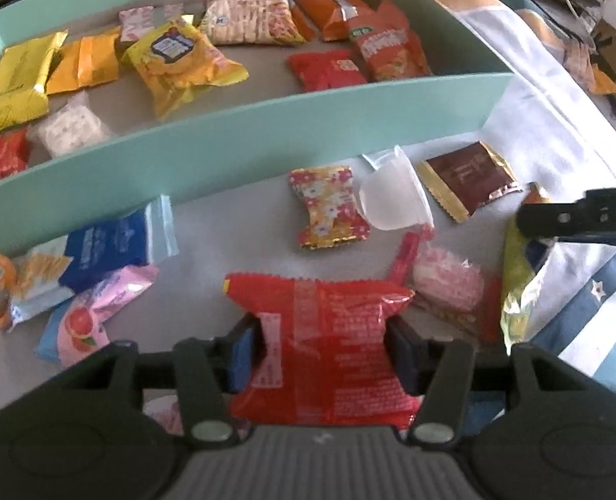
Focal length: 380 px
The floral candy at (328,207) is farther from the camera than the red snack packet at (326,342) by 6cm.
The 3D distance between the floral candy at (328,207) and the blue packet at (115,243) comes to 10cm.
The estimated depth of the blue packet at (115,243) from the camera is 15cm.
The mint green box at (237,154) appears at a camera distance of 18cm.
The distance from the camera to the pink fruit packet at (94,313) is 14cm.
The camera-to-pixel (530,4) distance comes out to 42cm.
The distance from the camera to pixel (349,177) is 21cm.
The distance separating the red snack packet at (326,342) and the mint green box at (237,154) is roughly 11cm.
